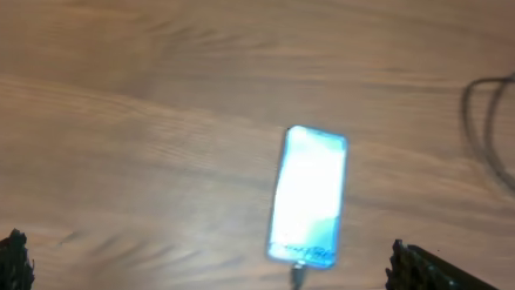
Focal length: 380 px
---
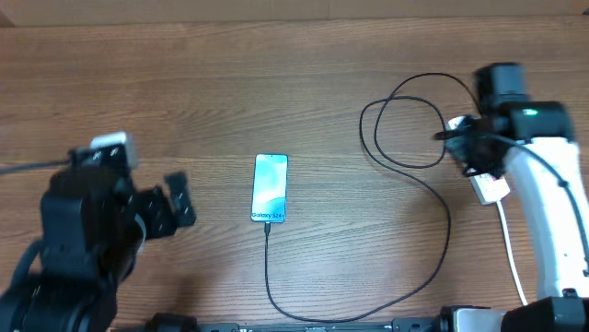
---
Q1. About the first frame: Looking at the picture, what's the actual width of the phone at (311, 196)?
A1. 8.0 cm

